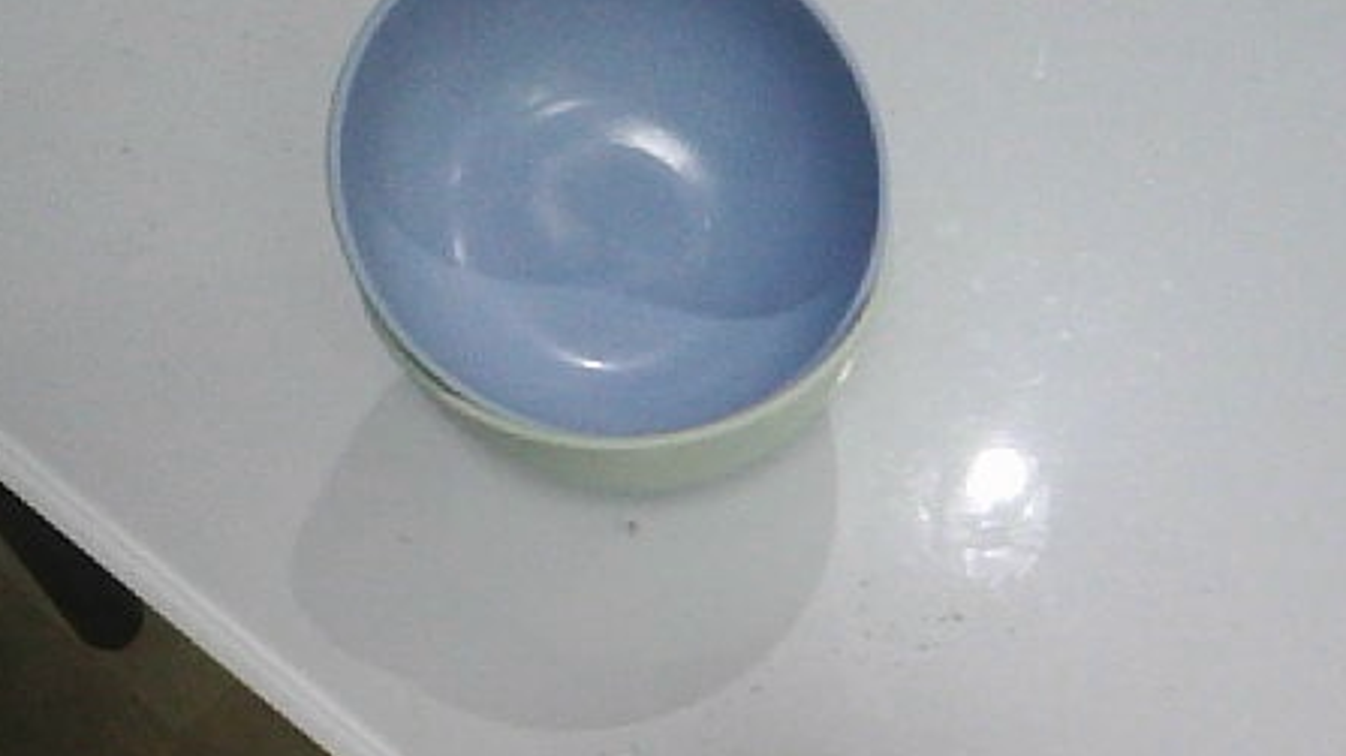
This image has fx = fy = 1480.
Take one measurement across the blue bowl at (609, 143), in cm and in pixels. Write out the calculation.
Physical size ≈ 13.2 cm
Edge pixels: (332, 192), (880, 192)
Apparent size = 880 − 332 = 548 px
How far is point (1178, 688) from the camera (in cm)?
38.8
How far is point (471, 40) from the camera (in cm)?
38.1
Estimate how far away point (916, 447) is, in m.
0.42
